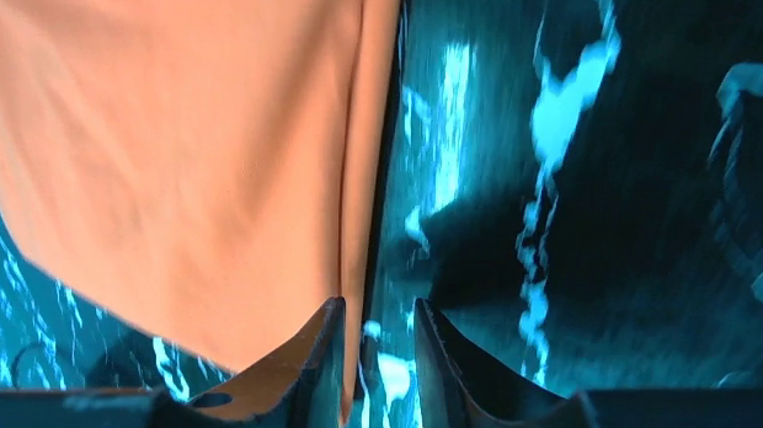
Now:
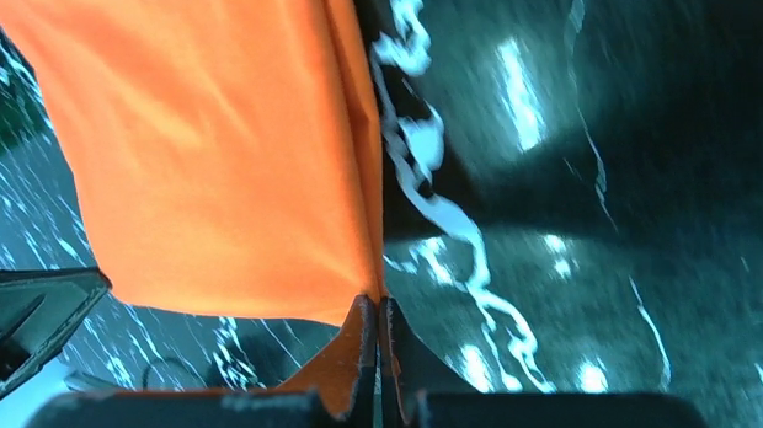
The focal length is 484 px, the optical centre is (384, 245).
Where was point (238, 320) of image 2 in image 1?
out of view
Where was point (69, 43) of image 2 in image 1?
[117, 235]
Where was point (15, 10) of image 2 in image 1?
[52, 157]
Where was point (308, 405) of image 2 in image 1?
on the gripper
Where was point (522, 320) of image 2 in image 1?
out of view
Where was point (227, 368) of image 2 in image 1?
out of view
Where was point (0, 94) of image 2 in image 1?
out of view
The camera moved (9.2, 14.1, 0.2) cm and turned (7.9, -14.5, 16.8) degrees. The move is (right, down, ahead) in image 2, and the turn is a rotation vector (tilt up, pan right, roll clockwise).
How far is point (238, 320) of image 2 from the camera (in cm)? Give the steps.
Match in image 1: out of view, so can't triangulate
Depth ≈ 29.4 cm
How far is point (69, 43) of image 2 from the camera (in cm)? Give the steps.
Match in image 1: (117, 235)
Lens distortion: small
Without the rotation = (117, 235) rotated by (-7.9, 14.5, -16.8) degrees = (273, 354)
Shift in y = 354 − 43 = 311 px
Pixels from centre = 354 − 245 = 109 px
Depth = (focal length × move down − pixels from centre × move ahead) / shift = (484 × 14.1 − 109 × 0.2) / 311 = (6824.4 − 21.8) / 311 = 6802.6 / 311 = 21.9 cm
